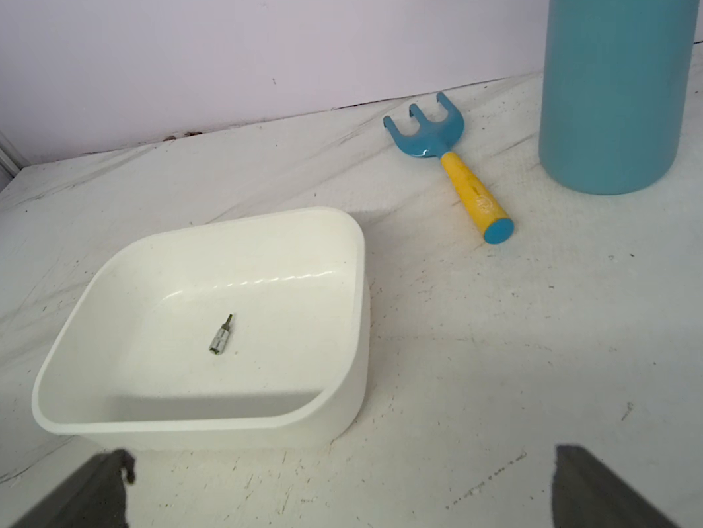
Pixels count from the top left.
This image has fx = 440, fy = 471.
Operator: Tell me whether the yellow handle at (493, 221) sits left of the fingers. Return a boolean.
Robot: False
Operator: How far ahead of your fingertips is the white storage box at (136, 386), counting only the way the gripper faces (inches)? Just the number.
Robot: 8
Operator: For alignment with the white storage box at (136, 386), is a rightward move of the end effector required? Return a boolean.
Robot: False
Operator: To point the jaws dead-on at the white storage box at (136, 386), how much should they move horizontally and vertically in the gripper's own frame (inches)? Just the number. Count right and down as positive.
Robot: (-7, 8)
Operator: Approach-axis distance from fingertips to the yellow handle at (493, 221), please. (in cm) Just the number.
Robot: 25
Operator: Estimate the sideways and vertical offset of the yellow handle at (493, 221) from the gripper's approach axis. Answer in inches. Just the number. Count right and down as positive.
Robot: (5, 3)
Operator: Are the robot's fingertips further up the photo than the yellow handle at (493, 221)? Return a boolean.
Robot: False
